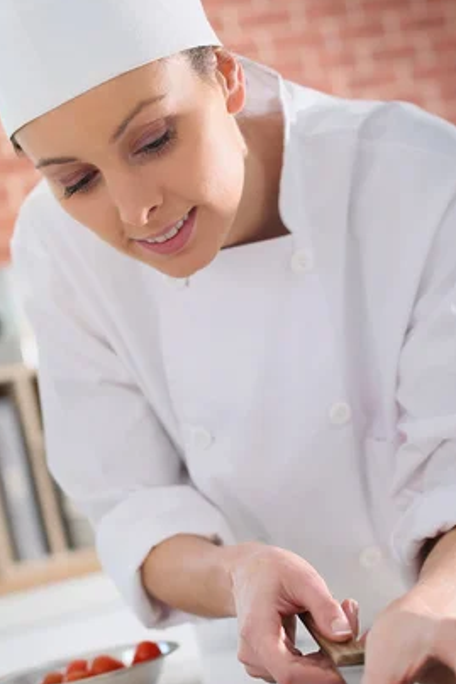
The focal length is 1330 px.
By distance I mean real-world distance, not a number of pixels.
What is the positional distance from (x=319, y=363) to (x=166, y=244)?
12.6 inches

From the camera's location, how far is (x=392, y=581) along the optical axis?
66.3 inches

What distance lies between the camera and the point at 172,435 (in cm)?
179

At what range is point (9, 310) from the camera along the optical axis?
3689 millimetres

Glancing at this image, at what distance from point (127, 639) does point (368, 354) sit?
2061 millimetres

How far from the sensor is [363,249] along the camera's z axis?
162 cm

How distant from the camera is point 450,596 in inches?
45.6

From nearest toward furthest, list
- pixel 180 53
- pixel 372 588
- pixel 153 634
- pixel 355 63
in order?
pixel 180 53 → pixel 372 588 → pixel 153 634 → pixel 355 63

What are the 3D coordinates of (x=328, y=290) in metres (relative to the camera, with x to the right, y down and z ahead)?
(0.12, -0.06, 1.63)

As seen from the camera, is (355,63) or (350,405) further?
(355,63)

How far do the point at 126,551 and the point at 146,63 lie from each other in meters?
0.59

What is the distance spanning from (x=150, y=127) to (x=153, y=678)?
623mm

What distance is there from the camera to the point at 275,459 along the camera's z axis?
1.67 meters

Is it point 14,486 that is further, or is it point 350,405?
point 14,486

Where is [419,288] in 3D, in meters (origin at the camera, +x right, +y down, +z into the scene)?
(0.23, -0.06, 1.57)

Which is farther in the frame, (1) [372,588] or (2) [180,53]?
(1) [372,588]

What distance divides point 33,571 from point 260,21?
6.46ft

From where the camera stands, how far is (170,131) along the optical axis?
1.33 meters

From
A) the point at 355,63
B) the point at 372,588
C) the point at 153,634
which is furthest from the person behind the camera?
the point at 355,63

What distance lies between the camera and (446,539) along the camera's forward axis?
1.33 metres

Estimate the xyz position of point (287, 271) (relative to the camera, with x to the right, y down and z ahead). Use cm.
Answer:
(7, -9, 163)

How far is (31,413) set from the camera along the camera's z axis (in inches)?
143

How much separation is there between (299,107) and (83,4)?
0.38 meters
